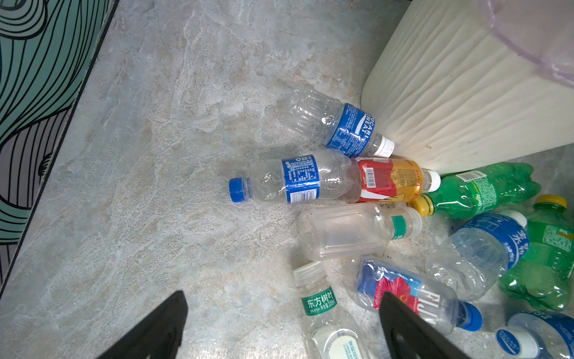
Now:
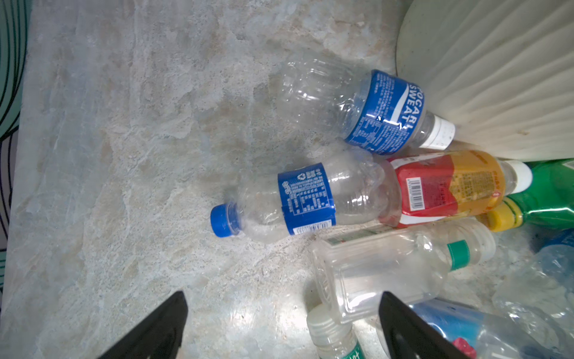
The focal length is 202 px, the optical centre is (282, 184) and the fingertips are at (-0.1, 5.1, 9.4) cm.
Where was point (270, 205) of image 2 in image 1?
[275, 175]
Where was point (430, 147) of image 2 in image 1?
[379, 154]
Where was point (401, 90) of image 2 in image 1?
[361, 115]
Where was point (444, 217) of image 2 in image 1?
[388, 197]
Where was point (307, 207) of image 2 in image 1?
[301, 177]
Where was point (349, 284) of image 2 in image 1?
[326, 235]
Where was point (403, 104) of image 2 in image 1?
[362, 123]
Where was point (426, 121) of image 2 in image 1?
[377, 138]
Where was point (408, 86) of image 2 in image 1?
[365, 114]
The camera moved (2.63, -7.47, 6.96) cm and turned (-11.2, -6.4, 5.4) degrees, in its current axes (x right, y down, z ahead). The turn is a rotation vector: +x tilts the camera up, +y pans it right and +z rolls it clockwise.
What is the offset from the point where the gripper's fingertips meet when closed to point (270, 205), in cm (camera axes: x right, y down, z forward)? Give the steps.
Same point in image 1: (275, 175)
Lens distortion: small
Without the rotation = (275, 175) rotated by (11.2, 6.4, -5.4) degrees = (295, 134)
Parallax in y = 134 − 205 = -71 px
Pixels from centre = 134 − 184 = -50 px
Depth = (focal length × move down − pixels from centre × move ahead) ÷ parallax = (202 × (-7.47) − (-50) × 6.96) ÷ (-71) = (-1508.94 − (-348)) ÷ (-71) = -1160.94 ÷ (-71) = 16.4 cm
Right of the camera = (x − centre x) × depth ÷ focal length = (270 − 282) × 16.4 ÷ 202 = -1.0 cm
Down from the camera = (y − centre y) × depth ÷ focal length = (205 − 184) × 16.4 ÷ 202 = 1.7 cm
Offset = (right, down, depth) − fingertips = (-1.0, 1.7, 16.4) − (-0.1, 5.1, 9.4) = (-0.9, -3.4, 7.0) cm
If I closed now, would that point be between the fingertips? no
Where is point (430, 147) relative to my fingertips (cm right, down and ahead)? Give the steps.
Same point in image 1: (379, 154)
Lens distortion: small
Without the rotation = (379, 154) rotated by (11.2, 6.4, -5.4) degrees = (409, 97)
Parallax in y = 97 − 147 = -50 px
Pixels from centre = 97 − 184 = -87 px
Depth = (focal length × move down − pixels from centre × move ahead) ÷ parallax = (202 × (-7.47) − (-87) × 6.96) ÷ (-50) = (-1508.94 − (-605.52)) ÷ (-50) = -903.42 ÷ (-50) = 18.1 cm
Right of the camera = (x − centre x) × depth ÷ focal length = (430 − 282) × 18.1 ÷ 202 = 13.3 cm
Down from the camera = (y − centre y) × depth ÷ focal length = (147 − 184) × 18.1 ÷ 202 = -3.3 cm
Offset = (right, down, depth) − fingertips = (13.3, -3.3, 18.1) − (-0.1, 5.1, 9.4) = (13.4, -8.4, 8.7) cm
If I closed now, would that point be between the fingertips? no
